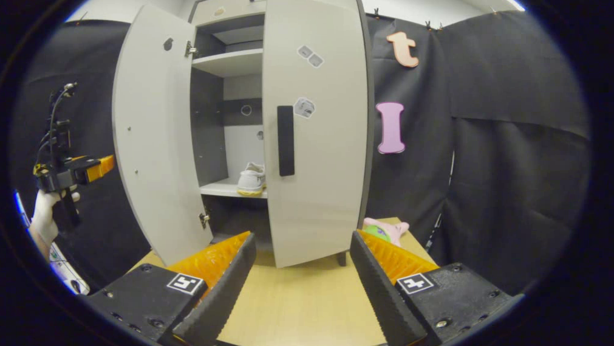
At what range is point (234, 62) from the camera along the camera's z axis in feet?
1.54

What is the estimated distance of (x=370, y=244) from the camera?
125 mm

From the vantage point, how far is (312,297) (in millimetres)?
501

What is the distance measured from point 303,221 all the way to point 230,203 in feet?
1.52

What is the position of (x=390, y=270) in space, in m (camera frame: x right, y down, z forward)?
(0.048, 0.063, 0.091)

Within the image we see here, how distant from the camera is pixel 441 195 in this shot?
107.0cm

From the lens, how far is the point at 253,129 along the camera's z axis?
73.6 cm

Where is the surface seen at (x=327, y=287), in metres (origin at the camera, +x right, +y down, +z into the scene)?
(0.071, 0.435, 0.545)

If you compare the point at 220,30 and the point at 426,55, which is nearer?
the point at 220,30

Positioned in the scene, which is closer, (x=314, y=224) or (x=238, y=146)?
(x=314, y=224)

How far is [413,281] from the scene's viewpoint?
0.07 m

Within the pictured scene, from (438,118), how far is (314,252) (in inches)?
41.51

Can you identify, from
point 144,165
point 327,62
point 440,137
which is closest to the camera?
point 144,165

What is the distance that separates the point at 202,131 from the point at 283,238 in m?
0.45

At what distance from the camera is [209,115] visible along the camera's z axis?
23.27 inches

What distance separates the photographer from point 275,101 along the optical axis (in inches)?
14.35

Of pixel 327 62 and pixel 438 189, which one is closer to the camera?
pixel 327 62

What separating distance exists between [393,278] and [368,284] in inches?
0.86

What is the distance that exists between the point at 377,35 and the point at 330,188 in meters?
1.05

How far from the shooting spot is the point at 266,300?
47.8cm

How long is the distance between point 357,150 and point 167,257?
58.4 cm

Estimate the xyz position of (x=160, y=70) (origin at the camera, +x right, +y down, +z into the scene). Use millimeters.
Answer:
(-339, -262, 291)

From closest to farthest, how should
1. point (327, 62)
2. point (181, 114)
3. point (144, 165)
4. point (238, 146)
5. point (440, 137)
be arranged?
point (144, 165) → point (327, 62) → point (181, 114) → point (238, 146) → point (440, 137)
